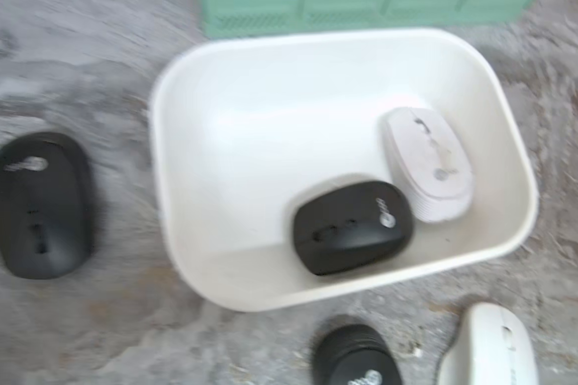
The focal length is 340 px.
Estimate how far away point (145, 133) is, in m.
0.263
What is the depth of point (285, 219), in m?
0.263
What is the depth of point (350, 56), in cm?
25.2
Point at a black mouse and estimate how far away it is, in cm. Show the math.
Position in the image: (40, 171)
Opposite edges: (30, 134), (54, 277)
Apparent size = sqrt((54 - 30)^2 + (277 - 134)^2) = 145 px
Actual size ≈ 9.1 cm
Depth = focal length * actual size / apparent size = 340 * 9.1 / 145 = 21.3 cm
